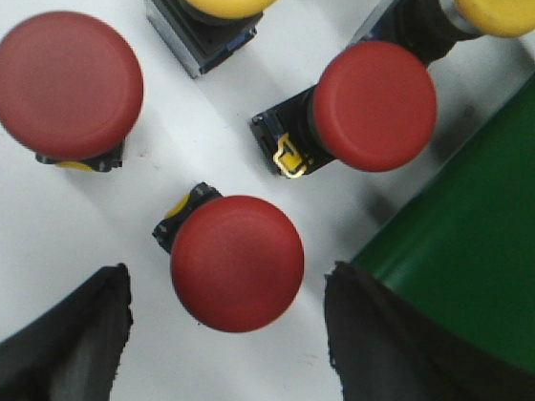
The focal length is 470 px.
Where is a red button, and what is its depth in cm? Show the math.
Location: (237, 262)
Endpoints: (184, 305), (278, 209)
Size in the image = sqrt((278 - 184)**2 + (305 - 209)**2) = 134 px
Actual size ~ 3.7 cm
Distance from the camera = focal length * actual size / size in the image = 470 * 3.7 / 134 = 13.0 cm
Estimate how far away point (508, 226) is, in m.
0.151
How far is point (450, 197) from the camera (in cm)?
15.0
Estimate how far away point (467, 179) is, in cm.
15.1
